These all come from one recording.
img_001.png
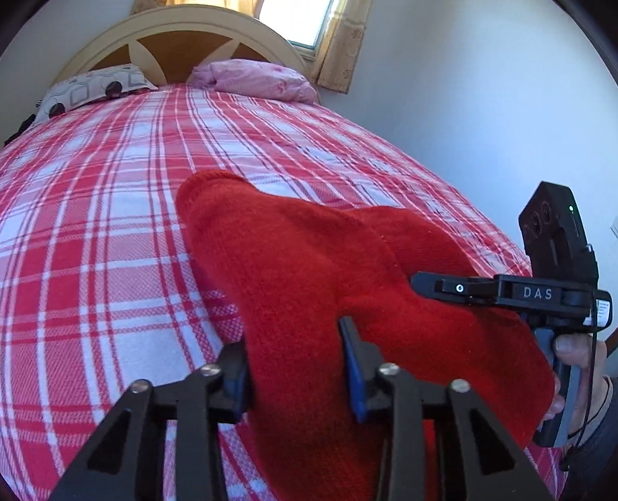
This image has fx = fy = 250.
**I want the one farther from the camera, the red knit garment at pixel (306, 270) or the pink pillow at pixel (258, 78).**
The pink pillow.

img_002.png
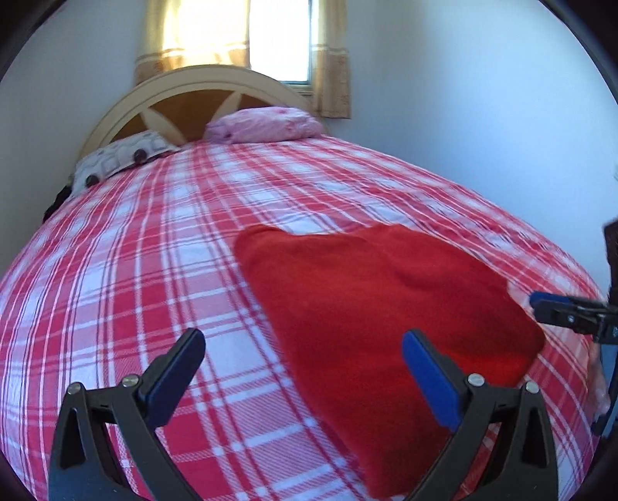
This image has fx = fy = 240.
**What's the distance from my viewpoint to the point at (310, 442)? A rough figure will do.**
About 127 mm.

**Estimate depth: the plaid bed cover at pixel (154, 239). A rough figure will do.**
About 320 mm.

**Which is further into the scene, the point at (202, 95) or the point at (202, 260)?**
The point at (202, 95).

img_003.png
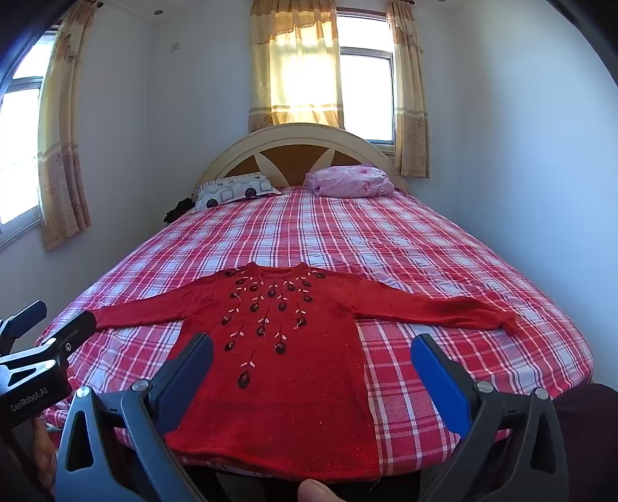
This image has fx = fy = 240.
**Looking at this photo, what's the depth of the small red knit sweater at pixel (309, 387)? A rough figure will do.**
About 324 mm.

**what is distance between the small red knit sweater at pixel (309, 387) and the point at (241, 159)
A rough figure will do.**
About 1929 mm.

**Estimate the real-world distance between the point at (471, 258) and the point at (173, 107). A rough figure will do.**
About 2506 mm.

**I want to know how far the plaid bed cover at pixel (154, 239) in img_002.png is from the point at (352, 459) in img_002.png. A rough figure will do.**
About 378 mm.

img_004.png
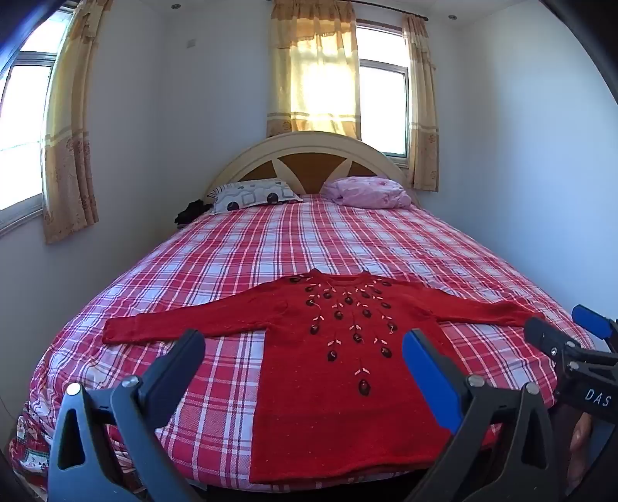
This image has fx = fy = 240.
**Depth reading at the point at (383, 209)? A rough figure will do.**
About 1509 mm.

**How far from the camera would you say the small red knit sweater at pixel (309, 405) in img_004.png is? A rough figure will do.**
About 299 mm.

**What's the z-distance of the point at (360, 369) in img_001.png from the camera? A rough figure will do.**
About 79 mm.

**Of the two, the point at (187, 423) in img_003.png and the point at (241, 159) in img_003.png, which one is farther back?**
The point at (241, 159) in img_003.png.

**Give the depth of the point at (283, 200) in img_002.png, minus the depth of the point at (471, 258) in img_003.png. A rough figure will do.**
-257 mm.

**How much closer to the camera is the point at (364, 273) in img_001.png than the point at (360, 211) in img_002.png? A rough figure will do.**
245 mm.

